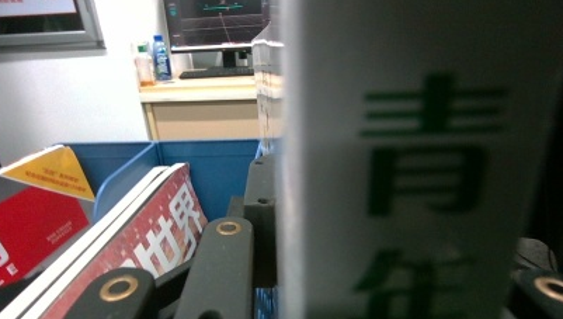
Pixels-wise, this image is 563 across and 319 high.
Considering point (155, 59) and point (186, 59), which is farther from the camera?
point (186, 59)

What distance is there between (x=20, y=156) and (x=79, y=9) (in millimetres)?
791

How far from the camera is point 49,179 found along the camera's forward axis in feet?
0.700

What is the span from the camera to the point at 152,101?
1.347 m

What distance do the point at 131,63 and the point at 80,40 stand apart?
21.5 cm

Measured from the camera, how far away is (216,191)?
0.246 m

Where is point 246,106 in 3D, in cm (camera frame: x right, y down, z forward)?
(-15.7, -23.7, 135.5)

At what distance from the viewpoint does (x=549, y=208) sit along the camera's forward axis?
116.7 centimetres

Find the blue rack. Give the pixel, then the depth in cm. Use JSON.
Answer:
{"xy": [193, 160], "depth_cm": 23.7}

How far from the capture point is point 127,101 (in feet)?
4.389

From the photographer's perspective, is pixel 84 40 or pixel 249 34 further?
pixel 249 34

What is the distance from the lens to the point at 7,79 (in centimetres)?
130.7

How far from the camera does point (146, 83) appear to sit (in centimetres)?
135.7

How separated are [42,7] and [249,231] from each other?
1615 mm

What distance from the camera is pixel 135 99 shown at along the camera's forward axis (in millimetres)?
1333

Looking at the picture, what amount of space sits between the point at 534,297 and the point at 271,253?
0.204ft

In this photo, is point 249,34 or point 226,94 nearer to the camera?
point 226,94

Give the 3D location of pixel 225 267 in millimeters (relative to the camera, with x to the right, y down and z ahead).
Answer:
(-13, 24, 68)

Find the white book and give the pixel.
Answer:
(414,174)
